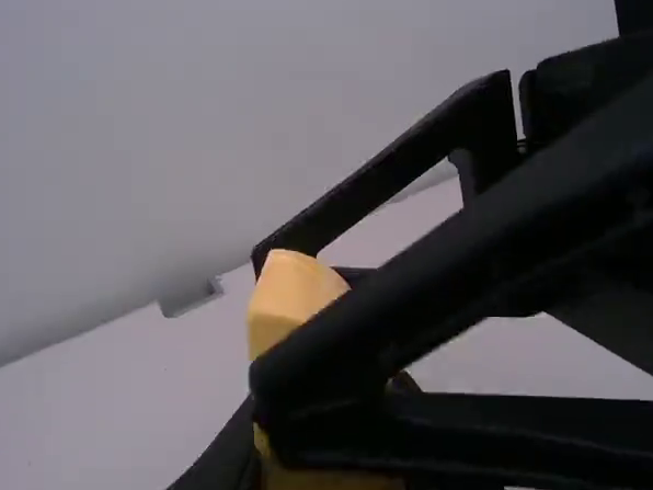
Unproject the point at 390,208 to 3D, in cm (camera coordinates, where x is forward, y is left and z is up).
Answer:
(59.6, -9.0, 5.0)

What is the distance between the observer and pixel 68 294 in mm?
427

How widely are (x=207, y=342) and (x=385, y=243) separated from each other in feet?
0.80

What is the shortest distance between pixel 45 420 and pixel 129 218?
18.8cm

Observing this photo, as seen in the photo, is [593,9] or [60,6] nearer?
[60,6]

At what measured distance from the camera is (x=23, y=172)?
348mm

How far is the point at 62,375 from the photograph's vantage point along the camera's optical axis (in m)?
0.39

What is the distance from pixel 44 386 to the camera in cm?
38.3

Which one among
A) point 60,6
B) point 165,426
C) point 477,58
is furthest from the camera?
point 477,58

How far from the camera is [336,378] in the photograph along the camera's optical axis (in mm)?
47

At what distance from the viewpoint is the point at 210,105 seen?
0.41 meters

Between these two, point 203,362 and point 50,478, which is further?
point 203,362

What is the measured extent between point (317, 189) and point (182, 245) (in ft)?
0.57

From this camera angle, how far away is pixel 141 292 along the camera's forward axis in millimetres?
472

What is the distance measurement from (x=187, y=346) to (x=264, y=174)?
20.0 cm

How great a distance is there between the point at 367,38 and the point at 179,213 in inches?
10.89

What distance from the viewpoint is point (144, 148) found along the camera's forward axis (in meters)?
0.39

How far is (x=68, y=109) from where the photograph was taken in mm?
341

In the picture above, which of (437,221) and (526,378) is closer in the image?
(526,378)

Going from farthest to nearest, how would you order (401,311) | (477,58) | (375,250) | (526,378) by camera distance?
(477,58)
(375,250)
(526,378)
(401,311)

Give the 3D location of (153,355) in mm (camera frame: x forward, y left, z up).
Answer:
(409, 164, -105)

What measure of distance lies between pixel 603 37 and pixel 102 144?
81.3 cm

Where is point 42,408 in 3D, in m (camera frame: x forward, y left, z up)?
(0.367, 0.243, -0.139)
